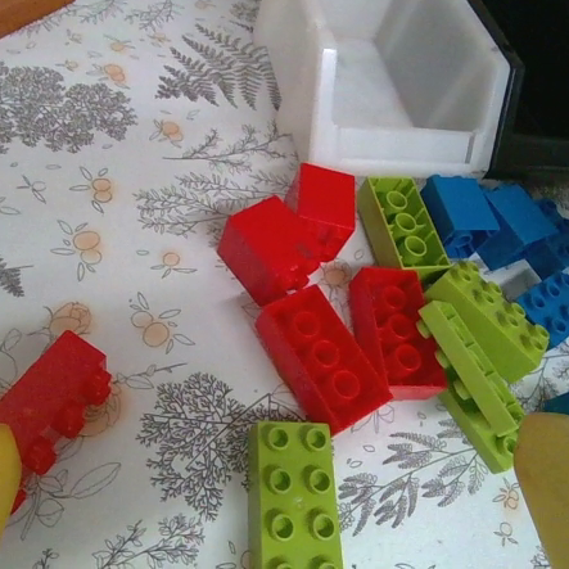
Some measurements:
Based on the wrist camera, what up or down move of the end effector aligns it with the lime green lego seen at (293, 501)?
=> Down 9.5 centimetres
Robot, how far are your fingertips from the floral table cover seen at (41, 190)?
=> Roughly 21.4 centimetres
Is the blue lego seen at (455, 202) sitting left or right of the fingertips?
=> Right
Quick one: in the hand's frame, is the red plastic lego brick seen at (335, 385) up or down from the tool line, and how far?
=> Down 7.5 centimetres
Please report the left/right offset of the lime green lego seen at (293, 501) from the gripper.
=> Right 1.2 centimetres
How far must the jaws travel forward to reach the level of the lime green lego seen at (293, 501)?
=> Roughly 6.3 centimetres
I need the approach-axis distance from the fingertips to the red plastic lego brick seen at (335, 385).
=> Roughly 10.7 centimetres
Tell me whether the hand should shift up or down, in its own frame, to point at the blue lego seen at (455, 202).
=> Down
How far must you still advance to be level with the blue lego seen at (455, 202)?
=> Roughly 20.5 centimetres
